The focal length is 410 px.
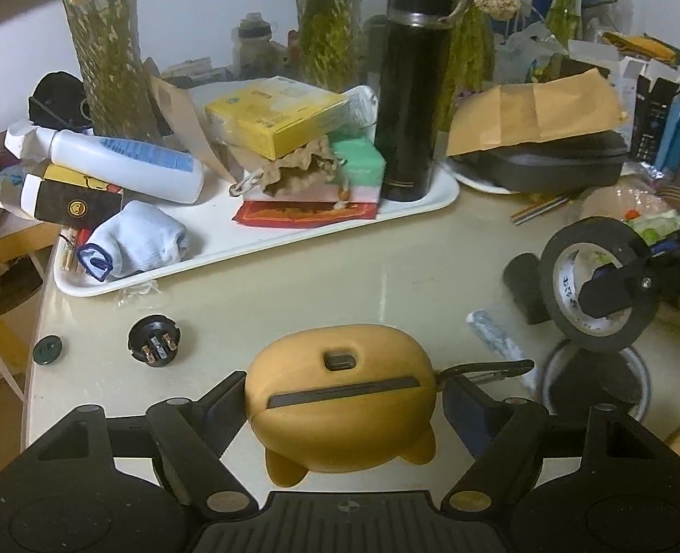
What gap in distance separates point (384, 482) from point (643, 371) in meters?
0.199

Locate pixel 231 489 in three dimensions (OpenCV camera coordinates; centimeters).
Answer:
(-1.9, 3.8, 6.4)

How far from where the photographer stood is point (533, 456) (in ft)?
0.246

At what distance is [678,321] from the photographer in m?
0.295

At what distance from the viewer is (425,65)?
34.0 cm

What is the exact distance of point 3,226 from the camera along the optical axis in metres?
0.551

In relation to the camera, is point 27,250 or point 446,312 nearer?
point 446,312

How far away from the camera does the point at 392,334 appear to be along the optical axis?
0.144 m

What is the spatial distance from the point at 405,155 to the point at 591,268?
0.252 meters

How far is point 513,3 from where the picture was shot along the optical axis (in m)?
0.344

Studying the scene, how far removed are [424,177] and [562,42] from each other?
1.473 ft

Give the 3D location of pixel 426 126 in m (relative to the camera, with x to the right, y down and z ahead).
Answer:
(0.086, -0.151, 0.387)

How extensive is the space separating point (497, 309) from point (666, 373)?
174mm

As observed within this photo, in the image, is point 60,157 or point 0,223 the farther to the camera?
point 0,223

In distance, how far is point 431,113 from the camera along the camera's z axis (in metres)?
0.380

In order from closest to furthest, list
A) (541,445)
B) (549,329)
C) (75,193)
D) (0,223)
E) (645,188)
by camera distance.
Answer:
1. (541,445)
2. (549,329)
3. (75,193)
4. (645,188)
5. (0,223)

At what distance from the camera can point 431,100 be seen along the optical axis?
1.208 feet

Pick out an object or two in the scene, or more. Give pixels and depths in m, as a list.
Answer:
- dark button [47,349]: 0.276 m
- tan earbud case [341,404]: 0.124 m
